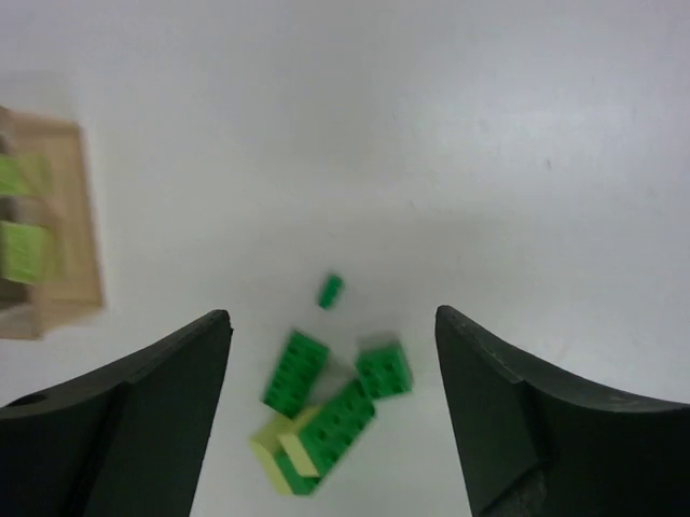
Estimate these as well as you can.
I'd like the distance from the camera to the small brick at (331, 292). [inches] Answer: 11.8in.
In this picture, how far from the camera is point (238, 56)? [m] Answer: 0.290m.
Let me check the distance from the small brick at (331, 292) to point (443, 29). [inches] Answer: 7.2in.
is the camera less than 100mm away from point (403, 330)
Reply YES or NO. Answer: NO.
